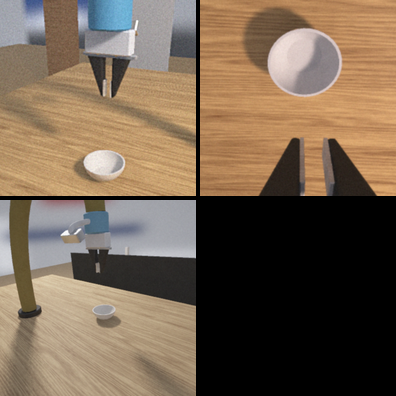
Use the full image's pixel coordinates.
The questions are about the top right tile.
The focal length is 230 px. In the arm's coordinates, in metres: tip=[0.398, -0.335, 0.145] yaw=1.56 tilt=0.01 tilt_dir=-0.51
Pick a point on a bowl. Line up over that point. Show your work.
Bowl: at (304, 62)
Spot straight below the gripper: (305, 48)
Offset right in the image ≈ -0.001 m
Offset up in the image ≈ -0.018 m
Image right, in the arm's axes = (cos(yaw), sin(yaw)) = (cos(1.56), sin(1.56)) = (0.011, 1.000)
Image up, in the arm's axes = (-sin(yaw), cos(yaw)) = (-1.000, 0.011)
Move = offset right · image right + offset up · image up = -0.001 · (0.011, 1.000) + (-0.018) · (-1.000, 0.011) = (0.018, -0.001) m
New position = tip + move = (0.398, -0.335) + (0.018, -0.001) = (0.416, -0.336) m
Distance to move = √(0.018² + (-0.001)²) = 0.018 m
Already lined up (within 0.02 m)? 0.018 < 0.02, so yes
